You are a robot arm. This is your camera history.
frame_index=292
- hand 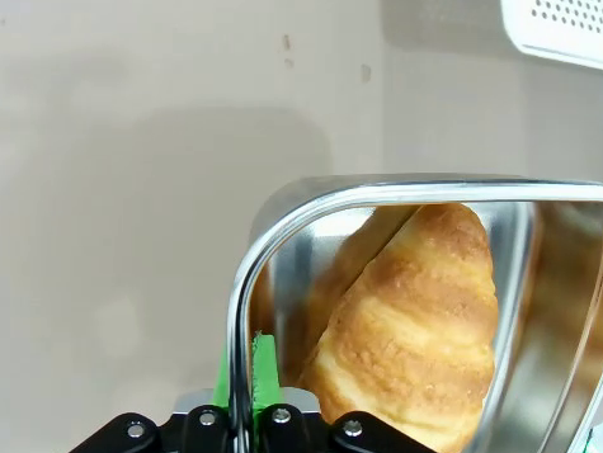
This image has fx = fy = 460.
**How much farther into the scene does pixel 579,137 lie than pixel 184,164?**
7.6 centimeters

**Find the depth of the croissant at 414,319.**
16.7 centimeters

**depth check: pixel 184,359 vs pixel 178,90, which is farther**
pixel 184,359

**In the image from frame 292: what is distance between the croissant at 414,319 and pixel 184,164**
18.6 centimeters

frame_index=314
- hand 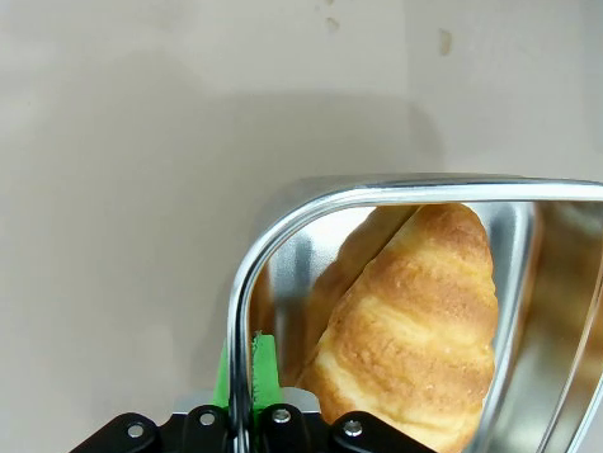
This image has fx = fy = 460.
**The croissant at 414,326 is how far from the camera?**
16.4 centimeters

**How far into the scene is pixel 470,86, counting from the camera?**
20.5 centimeters

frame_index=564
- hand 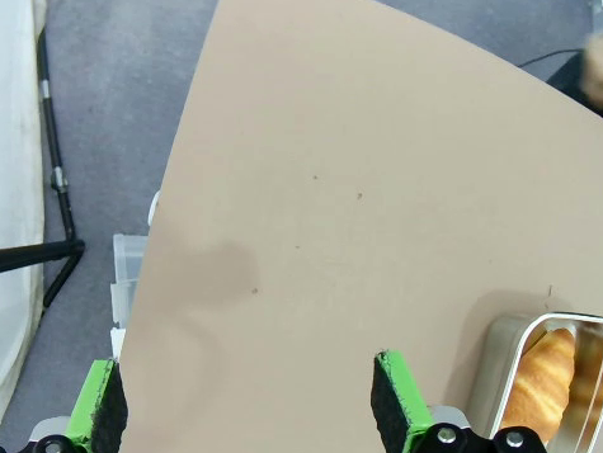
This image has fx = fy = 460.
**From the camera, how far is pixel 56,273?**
106.0 centimeters

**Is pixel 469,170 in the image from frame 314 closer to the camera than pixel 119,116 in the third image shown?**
yes

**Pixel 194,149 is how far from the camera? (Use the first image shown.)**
28.9 centimeters

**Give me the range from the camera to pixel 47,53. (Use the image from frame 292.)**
24.9 centimeters

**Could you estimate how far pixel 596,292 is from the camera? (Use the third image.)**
35.9 centimeters

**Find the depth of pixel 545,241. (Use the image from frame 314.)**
20.2 centimeters

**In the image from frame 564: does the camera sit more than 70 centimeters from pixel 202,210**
no

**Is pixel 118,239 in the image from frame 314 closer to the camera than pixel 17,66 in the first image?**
yes

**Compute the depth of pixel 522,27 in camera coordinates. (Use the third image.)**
135.2 centimeters

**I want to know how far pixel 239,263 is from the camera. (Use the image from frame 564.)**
29.5 centimeters

